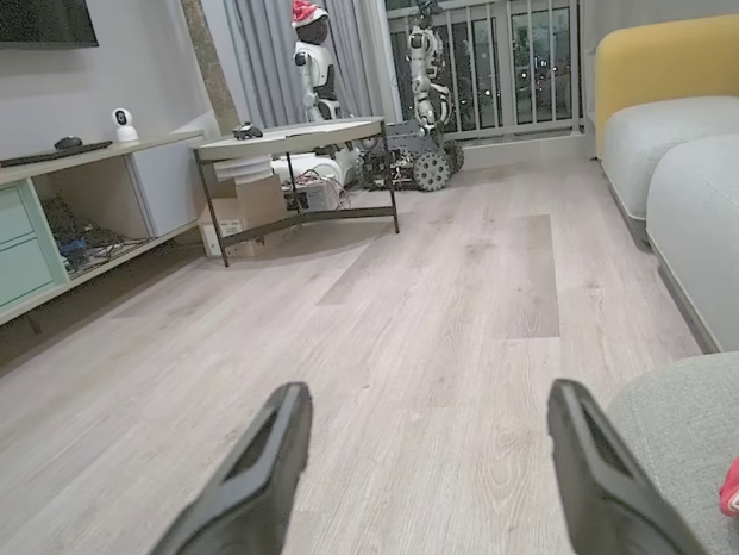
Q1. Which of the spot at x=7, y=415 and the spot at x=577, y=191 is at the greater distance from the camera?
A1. the spot at x=577, y=191

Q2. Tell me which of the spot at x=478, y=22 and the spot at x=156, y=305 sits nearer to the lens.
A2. the spot at x=156, y=305

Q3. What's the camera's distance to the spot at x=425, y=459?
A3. ~1.01 m

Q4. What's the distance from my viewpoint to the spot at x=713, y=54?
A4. ~2.46 m

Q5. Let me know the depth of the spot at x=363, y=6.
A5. ~3.74 m

